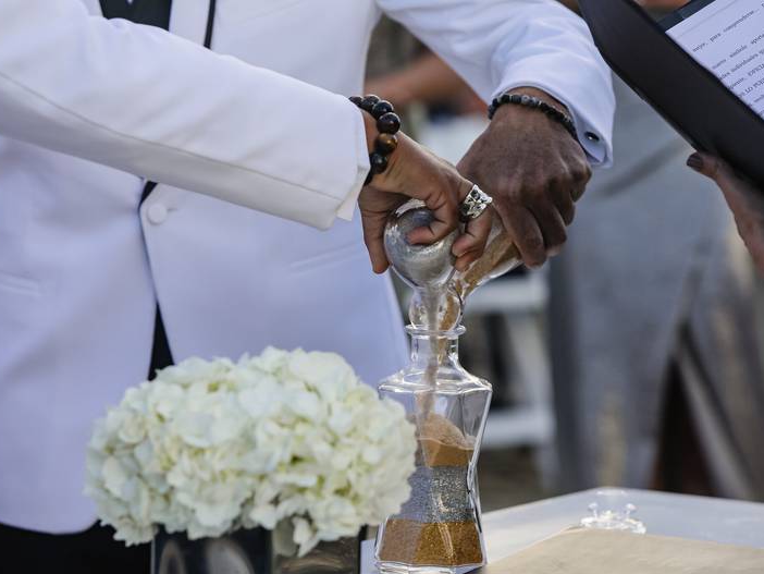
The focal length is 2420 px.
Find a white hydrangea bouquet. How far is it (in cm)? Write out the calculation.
Position in the image: (253, 450)
Opposite edges: (89, 460), (413, 443)
Size in pixels = √((413 − 89)² + (460 − 443)²) = 324 px
Actual size ≈ 20.8 cm
Distance from the camera = focal length × actual size ÷ size in pixels = 2420 × 20.8 ÷ 324 = 155.4 cm
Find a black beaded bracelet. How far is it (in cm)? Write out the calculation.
Position in the image: (383, 132)
Opposite edges: (376, 95), (383, 171)
Size in pixels = √((383 − 376)² + (171 − 95)²) = 76 px
Actual size ≈ 6.1 cm
Distance from the camera = focal length × actual size ÷ size in pixels = 2420 × 6.1 ÷ 76 = 194.2 cm
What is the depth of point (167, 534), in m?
1.578
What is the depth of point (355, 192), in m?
1.909
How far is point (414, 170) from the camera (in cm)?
190.9
